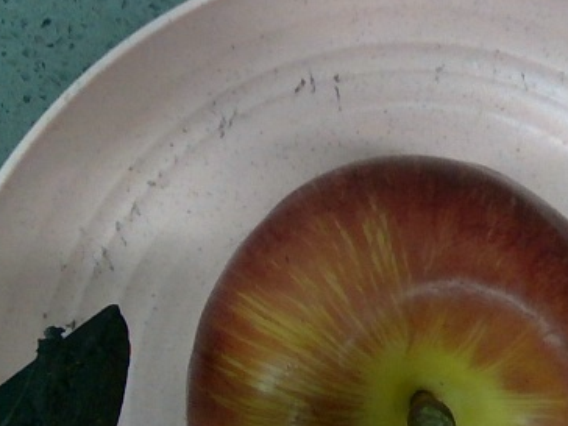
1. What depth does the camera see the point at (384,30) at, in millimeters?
It's 154 millimeters away.
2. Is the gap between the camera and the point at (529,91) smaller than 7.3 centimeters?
No.
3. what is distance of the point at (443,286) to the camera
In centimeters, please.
About 8.5 centimeters.
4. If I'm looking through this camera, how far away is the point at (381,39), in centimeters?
About 15.4 centimeters from the camera.
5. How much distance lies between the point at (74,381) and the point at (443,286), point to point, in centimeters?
I get 5.1 centimeters.
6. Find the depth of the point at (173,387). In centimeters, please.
Roughly 15.3 centimeters.
